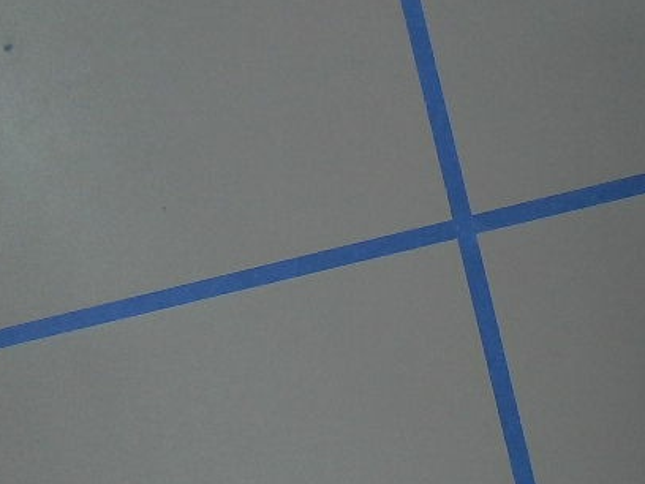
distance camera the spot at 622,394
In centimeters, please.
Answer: 35.8 cm
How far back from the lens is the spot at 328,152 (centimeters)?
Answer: 39.2 cm
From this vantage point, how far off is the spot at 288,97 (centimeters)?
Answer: 39.8 cm
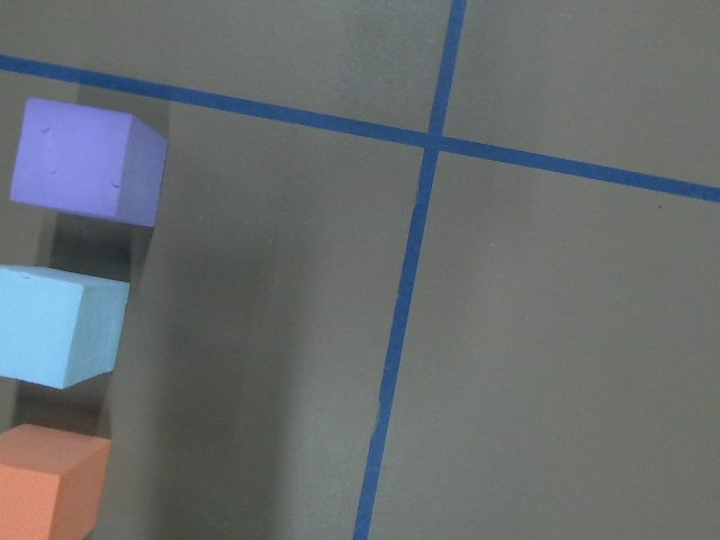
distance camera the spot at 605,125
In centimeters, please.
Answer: 36.9 cm
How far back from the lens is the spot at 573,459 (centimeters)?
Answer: 36.4 cm
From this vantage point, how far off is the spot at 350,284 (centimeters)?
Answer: 36.1 cm
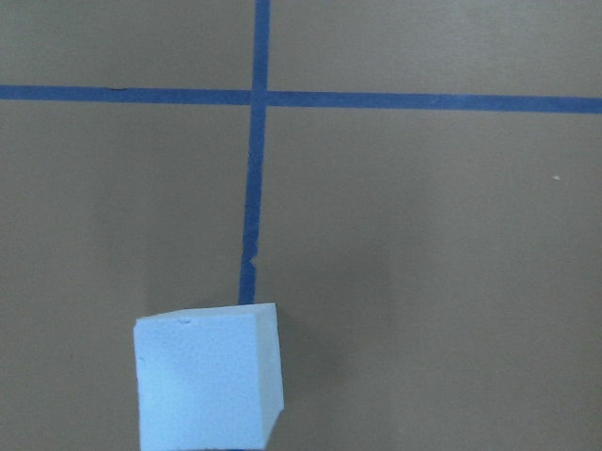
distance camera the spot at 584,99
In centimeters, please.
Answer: 25.0 cm
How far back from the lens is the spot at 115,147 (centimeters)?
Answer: 26.5 cm
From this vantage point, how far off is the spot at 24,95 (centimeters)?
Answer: 27.2 cm
